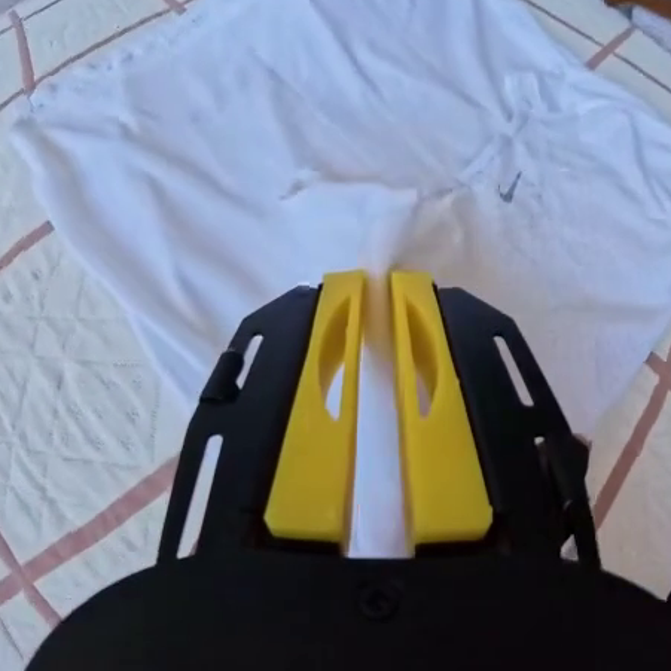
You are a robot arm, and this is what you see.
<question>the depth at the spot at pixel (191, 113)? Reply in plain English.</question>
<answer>Roughly 13.5in from the viewpoint.</answer>
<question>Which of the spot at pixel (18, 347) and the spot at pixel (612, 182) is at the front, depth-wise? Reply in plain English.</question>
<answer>Going with the spot at pixel (18, 347).</answer>
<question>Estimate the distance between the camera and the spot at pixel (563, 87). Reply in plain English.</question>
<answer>It's roughly 15.0in from the lens.</answer>
